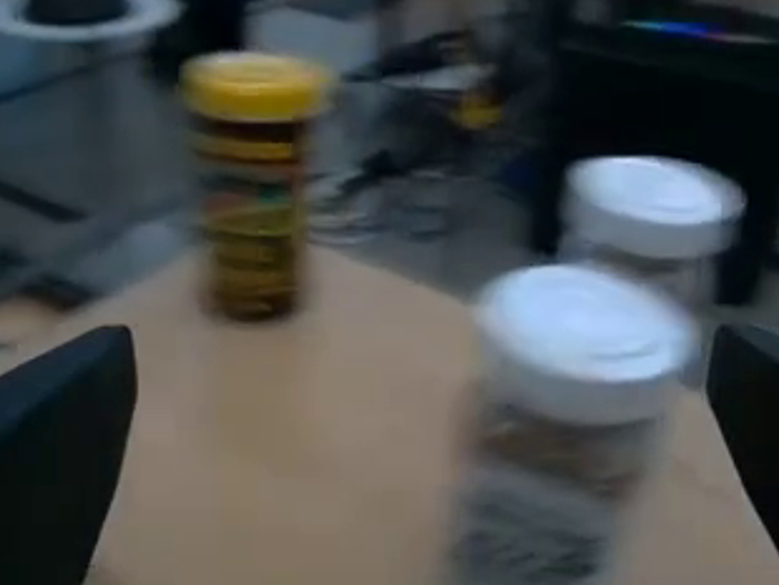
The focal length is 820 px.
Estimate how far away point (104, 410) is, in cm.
9.5
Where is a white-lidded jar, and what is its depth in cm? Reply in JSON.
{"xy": [586, 337], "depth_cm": 19.3}
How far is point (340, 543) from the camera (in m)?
0.261
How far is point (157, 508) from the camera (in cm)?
26.7
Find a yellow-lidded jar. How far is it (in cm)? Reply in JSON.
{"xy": [252, 91], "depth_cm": 29.8}
